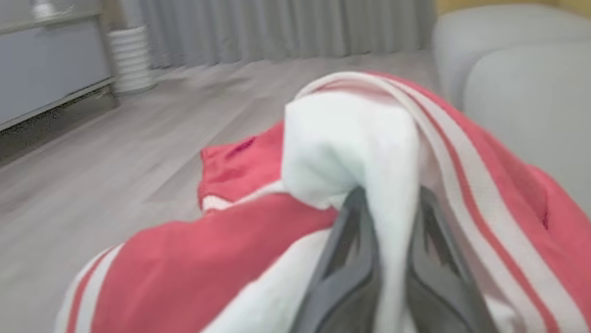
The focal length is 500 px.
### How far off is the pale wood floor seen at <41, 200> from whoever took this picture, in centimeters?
170.7 cm

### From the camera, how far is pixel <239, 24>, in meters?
3.557 m

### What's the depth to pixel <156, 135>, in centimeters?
220.5 cm

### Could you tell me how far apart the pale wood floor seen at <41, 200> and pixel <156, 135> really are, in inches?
23.3 in

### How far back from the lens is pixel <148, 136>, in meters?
2.221 m

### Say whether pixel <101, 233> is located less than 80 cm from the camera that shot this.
Nope

